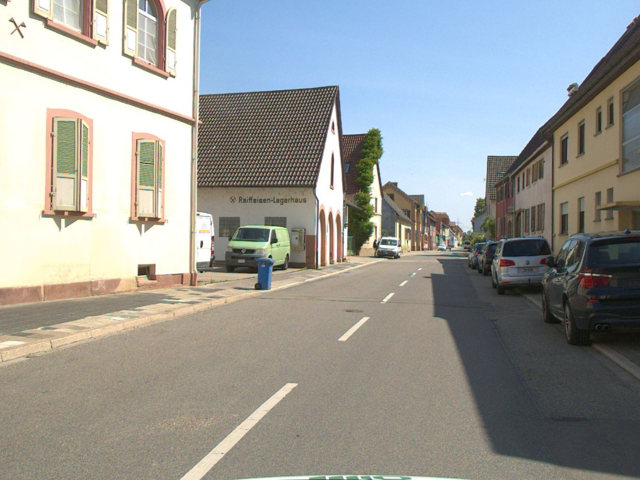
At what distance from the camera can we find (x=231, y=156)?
34994 mm

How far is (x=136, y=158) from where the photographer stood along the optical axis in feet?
52.7

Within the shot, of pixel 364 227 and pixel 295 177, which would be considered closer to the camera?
pixel 295 177

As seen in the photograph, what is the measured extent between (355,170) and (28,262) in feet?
155

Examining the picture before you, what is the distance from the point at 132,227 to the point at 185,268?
271 centimetres

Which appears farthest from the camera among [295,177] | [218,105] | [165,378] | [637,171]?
[218,105]

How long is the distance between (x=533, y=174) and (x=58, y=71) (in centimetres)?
3046

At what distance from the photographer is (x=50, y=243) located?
44.0ft

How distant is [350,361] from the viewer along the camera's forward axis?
826 cm

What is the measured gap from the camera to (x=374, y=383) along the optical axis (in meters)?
6.99

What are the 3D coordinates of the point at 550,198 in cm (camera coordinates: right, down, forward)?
(1179, -203, 3298)

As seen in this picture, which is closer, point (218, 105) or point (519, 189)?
point (218, 105)

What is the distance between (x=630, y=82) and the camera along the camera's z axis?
65.5ft

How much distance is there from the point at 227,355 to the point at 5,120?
23.0 ft

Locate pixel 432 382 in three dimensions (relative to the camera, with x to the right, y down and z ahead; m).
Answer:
(1.25, 1.51, 7.21)

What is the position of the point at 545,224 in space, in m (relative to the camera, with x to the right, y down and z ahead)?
(10.90, -0.72, 31.20)

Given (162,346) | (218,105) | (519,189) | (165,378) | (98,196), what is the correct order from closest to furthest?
1. (165,378)
2. (162,346)
3. (98,196)
4. (218,105)
5. (519,189)

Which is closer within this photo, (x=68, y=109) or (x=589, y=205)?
(x=68, y=109)

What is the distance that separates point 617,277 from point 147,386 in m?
6.59

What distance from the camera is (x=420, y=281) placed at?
81.2 ft

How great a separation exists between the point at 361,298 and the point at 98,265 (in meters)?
6.61

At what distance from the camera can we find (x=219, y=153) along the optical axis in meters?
35.5

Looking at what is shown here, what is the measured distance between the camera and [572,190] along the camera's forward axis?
27635 mm
